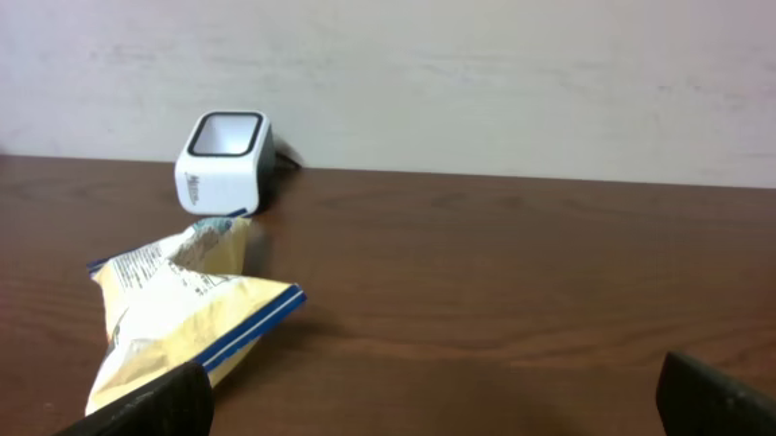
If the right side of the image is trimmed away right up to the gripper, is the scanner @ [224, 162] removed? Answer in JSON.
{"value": "no"}
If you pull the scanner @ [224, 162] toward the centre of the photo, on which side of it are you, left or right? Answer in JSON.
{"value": "right"}
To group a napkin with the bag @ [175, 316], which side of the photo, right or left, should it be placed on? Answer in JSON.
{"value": "left"}
